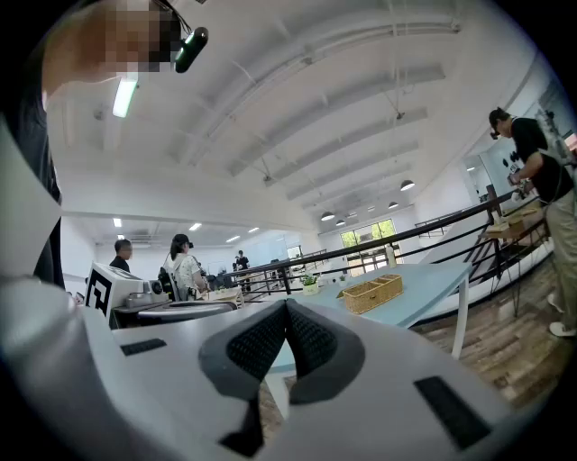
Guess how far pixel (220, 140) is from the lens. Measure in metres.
2.314 m
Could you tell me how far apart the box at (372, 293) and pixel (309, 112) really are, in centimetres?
317.5 cm
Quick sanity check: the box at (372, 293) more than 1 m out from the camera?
No
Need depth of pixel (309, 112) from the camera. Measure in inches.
87.1 in
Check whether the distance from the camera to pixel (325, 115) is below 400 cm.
Yes
